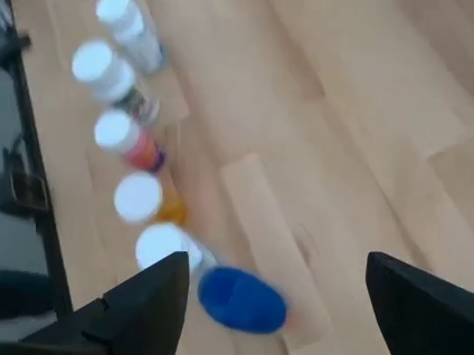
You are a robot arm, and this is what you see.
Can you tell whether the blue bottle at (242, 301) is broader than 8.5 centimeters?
no

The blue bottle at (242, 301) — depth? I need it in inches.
Roughly 9.8 inches from the viewpoint.

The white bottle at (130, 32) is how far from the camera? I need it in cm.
It's about 38.7 centimeters away.

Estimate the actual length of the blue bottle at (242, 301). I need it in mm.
Somewhere around 67 millimeters.

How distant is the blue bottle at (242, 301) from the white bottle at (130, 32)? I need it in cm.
I get 31.1 centimeters.

